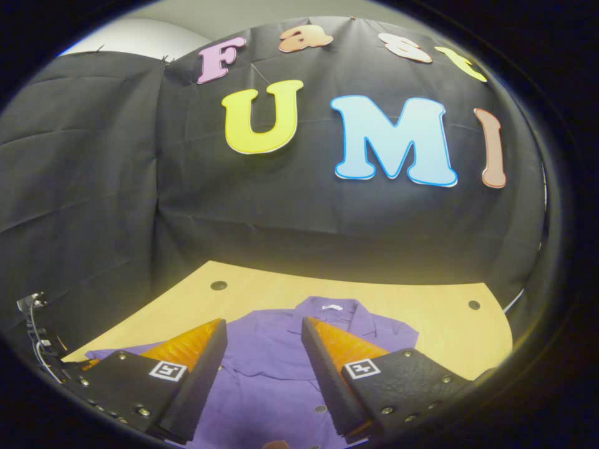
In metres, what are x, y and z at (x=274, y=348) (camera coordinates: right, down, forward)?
(-0.036, 0.270, 0.315)

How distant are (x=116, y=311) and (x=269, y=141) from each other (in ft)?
3.62

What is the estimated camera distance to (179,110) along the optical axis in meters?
0.63

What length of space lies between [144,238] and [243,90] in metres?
0.87

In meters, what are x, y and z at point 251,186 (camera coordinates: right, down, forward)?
(-0.154, -0.142, 0.631)

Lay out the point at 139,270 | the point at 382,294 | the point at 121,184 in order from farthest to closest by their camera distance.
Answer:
1. the point at 139,270
2. the point at 121,184
3. the point at 382,294

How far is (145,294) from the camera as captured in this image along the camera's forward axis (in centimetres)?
74.5

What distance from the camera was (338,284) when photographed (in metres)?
0.60

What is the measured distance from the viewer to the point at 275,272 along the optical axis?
0.69 m

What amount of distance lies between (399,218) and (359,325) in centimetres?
33.8

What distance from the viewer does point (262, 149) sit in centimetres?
58.6

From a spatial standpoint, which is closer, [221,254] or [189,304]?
[189,304]

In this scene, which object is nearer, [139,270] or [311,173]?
[311,173]

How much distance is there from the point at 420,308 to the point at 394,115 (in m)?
0.61

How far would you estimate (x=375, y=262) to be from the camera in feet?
1.90

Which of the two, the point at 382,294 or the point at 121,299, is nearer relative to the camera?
the point at 382,294

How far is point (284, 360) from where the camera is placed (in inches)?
11.23

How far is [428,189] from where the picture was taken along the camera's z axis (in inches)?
18.47

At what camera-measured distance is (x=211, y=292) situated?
20.48 inches

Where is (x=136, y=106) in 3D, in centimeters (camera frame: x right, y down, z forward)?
(-72.7, -66.1, 54.3)

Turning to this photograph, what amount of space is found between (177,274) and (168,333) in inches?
23.49

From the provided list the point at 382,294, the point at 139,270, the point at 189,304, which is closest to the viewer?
the point at 189,304

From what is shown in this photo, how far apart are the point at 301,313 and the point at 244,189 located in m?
0.47
